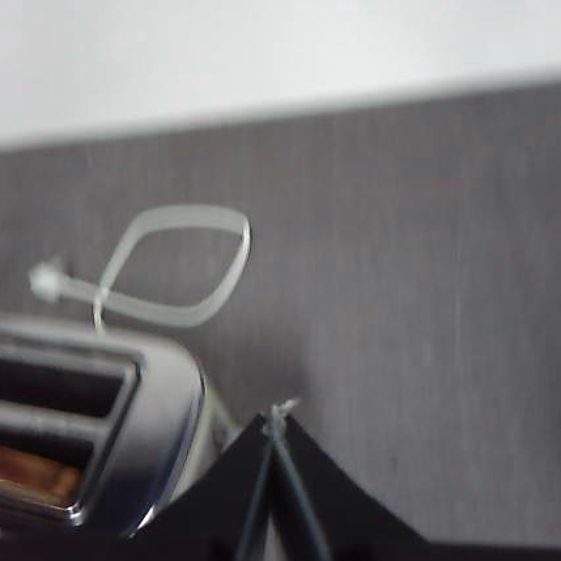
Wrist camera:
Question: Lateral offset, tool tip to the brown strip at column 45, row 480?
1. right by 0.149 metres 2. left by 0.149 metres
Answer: 2.

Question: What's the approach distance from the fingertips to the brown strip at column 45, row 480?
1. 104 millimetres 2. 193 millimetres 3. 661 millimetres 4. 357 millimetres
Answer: 2.

